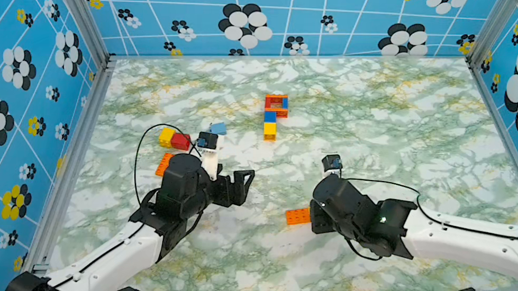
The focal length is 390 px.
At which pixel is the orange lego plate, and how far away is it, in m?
(277, 103), 1.104 m
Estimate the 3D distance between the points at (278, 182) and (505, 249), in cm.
55.1
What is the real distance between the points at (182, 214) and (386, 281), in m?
0.463
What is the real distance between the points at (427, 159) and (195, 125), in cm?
61.9
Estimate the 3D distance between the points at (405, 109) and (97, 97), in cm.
89.7
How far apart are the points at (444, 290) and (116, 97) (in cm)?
95.0
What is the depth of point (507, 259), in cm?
46.9
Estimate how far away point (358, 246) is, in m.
0.863
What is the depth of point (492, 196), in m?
0.943
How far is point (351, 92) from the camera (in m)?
1.141
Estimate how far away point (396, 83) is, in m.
1.160
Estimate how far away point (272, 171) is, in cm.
98.0
